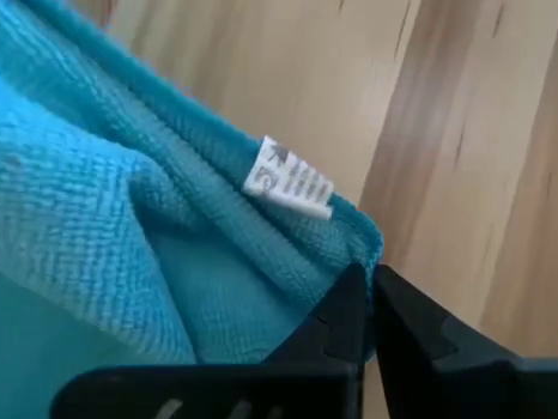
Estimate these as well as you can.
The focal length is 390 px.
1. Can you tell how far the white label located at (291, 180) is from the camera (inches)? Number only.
4.2
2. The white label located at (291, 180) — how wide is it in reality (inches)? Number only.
0.5
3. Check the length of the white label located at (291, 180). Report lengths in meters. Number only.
0.023
